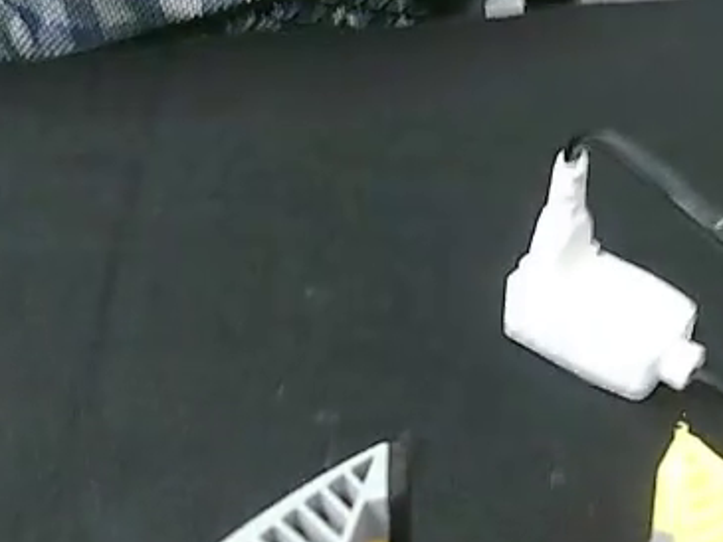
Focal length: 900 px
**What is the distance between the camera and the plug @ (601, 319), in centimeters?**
23.9

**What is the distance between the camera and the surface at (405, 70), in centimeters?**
38.3

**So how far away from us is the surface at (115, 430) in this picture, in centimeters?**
25.3

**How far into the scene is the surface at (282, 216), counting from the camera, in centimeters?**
31.6

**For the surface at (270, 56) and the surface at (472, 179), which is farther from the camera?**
surface at (270, 56)

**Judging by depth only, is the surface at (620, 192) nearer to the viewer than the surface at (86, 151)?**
Yes.

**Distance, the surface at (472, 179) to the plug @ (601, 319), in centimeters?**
9.8

